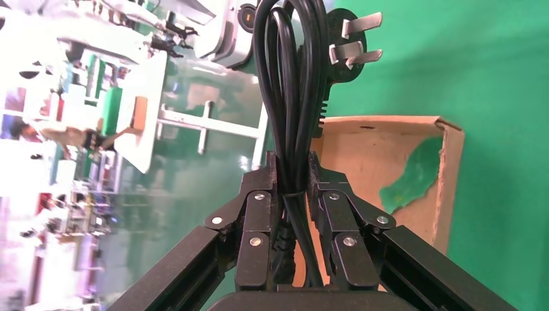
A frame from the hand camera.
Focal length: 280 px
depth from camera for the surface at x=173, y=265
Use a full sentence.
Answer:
Looking through the camera, the surface at x=173, y=265 is about 8 cm away.
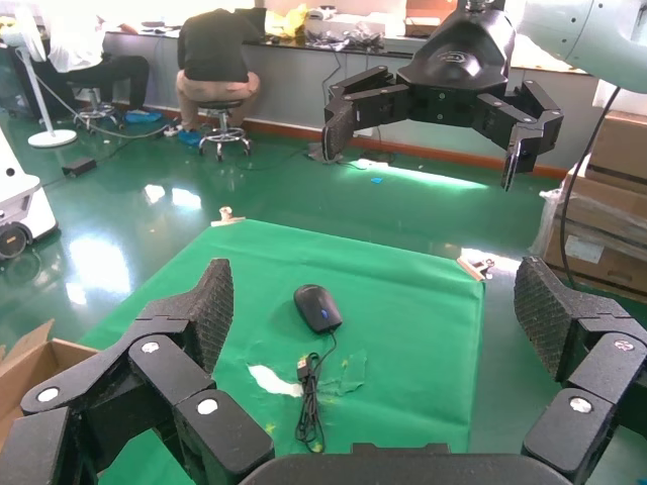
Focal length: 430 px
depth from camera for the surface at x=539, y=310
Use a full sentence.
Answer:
Looking through the camera, the surface at x=539, y=310 is about 13 cm away.
